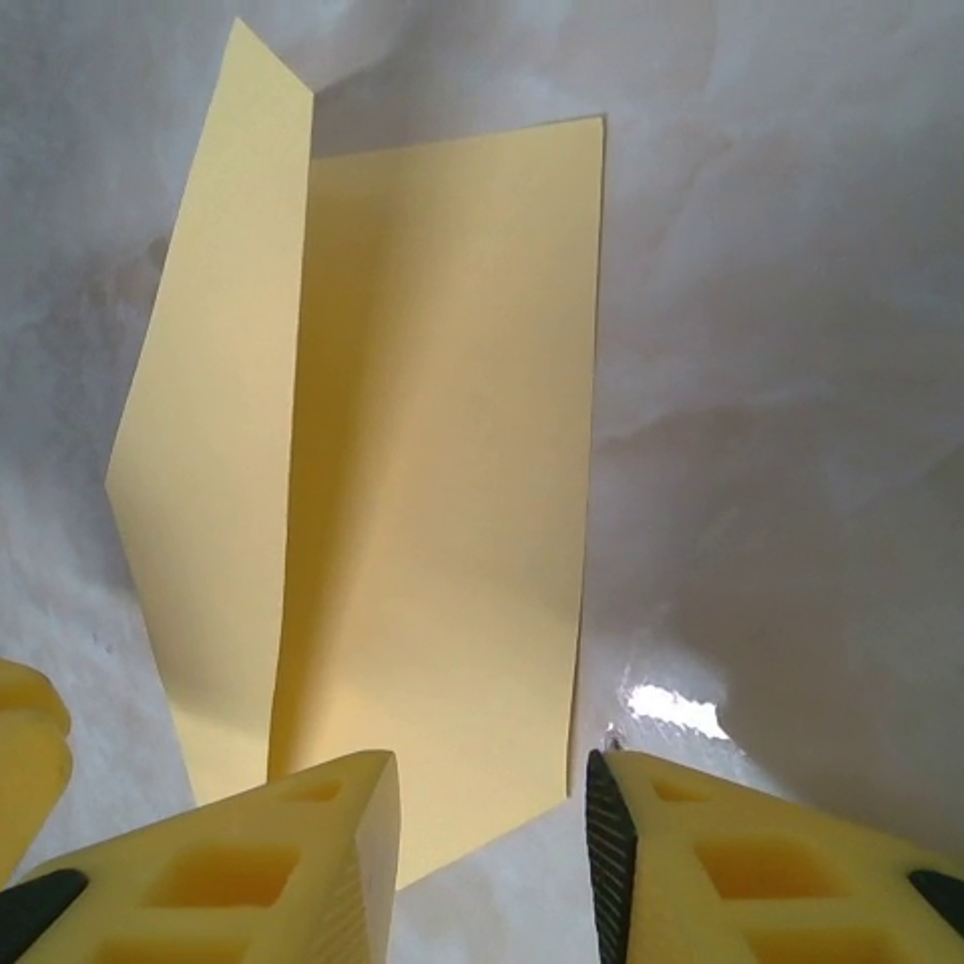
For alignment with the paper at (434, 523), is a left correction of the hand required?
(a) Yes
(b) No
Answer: a
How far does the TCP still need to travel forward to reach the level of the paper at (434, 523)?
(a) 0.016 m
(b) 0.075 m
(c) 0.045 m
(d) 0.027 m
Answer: c
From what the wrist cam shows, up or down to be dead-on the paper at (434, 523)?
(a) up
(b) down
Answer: a
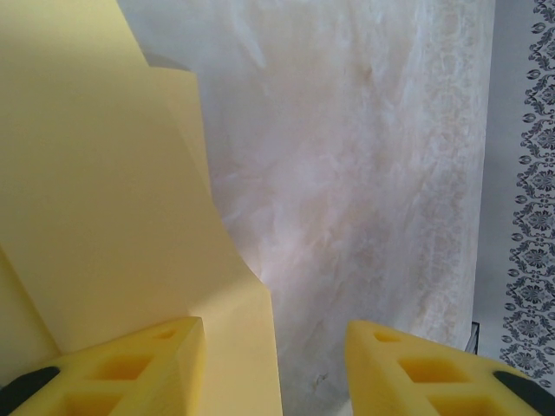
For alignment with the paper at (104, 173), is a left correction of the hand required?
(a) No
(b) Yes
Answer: b
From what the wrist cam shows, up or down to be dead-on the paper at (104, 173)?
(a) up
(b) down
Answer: a
